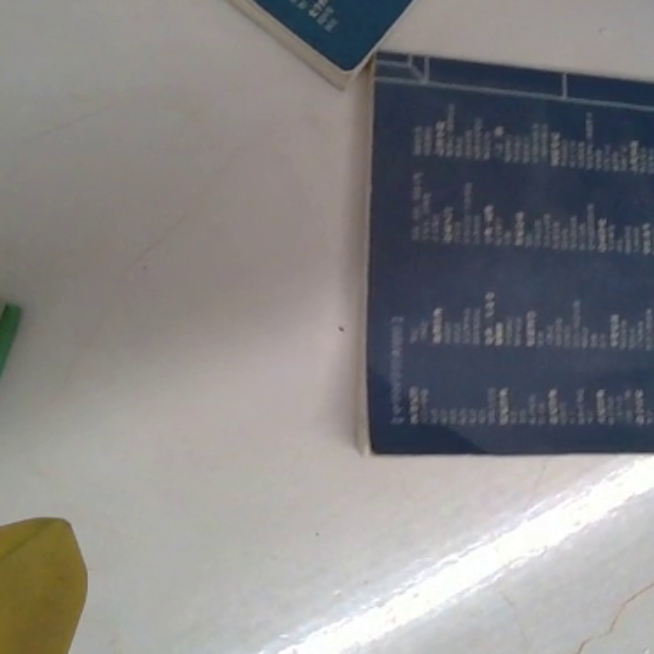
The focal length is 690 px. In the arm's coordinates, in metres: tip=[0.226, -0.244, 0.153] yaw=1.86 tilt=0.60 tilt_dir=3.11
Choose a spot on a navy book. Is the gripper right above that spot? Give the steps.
Navy book: pixel (612, 251)
Where the gripper would land: (337, 438)
Offset right in the image ≈ 0.092 m
Offset up in the image ≈ 0.061 m
Image right, in the arm's axes = (cos(yaw), sin(yaw)) = (cos(1.86), sin(1.86)) = (-0.285, 0.958)
Image up, in the arm's axes = (-sin(yaw), cos(yaw)) = (-0.958, -0.285)
Move = offset right * image right + offset up * image up = 0.092 * (-0.285, 0.958) + 0.061 * (-0.958, -0.285) = (-0.085, 0.071) m
Target = tip + move = (0.226, -0.244) + (-0.085, 0.071) = (0.141, -0.173) m
Length of the move = sqrt((-0.085)^2 + 0.071^2) = 0.111 m
Lined up (within 0.02 m)? 0.111 >= 0.02, so no
